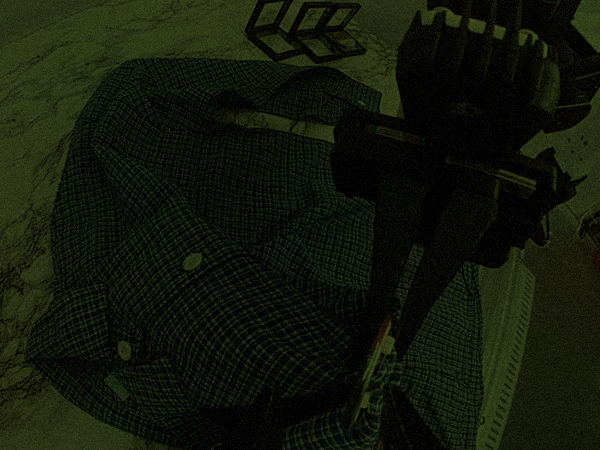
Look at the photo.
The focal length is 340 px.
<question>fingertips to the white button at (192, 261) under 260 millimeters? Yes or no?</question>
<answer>Yes</answer>
